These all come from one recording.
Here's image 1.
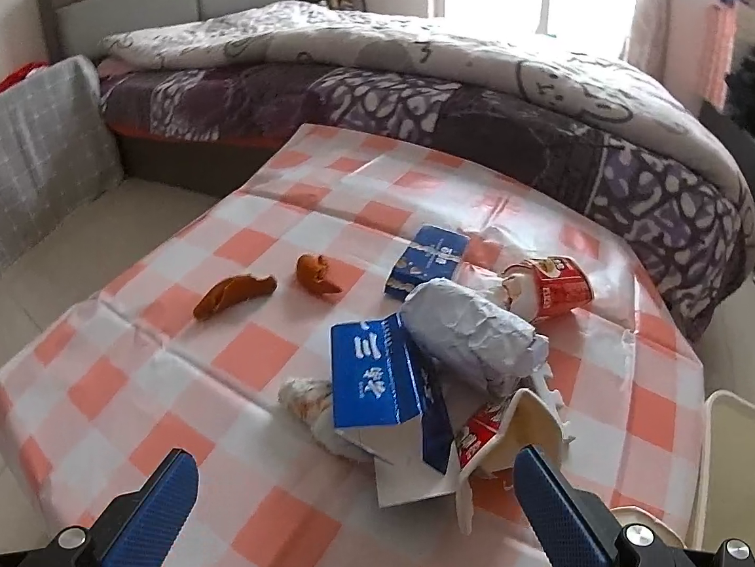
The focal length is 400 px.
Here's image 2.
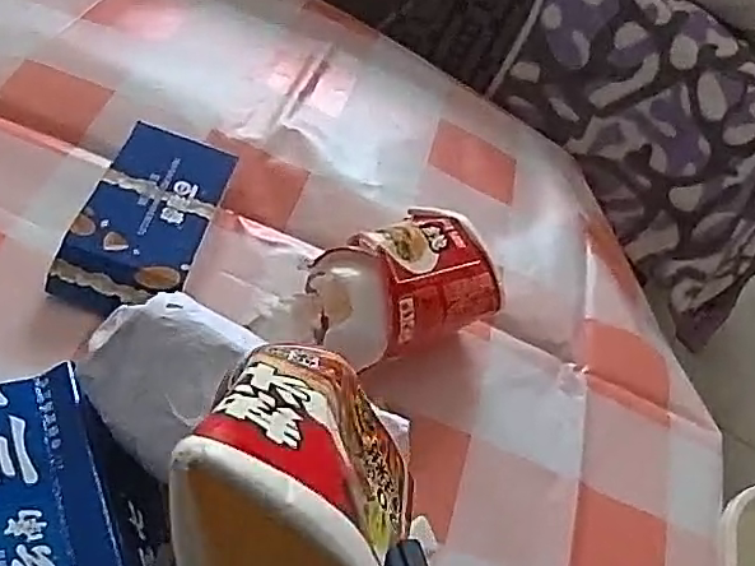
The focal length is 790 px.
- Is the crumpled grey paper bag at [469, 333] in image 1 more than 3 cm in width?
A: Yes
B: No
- A
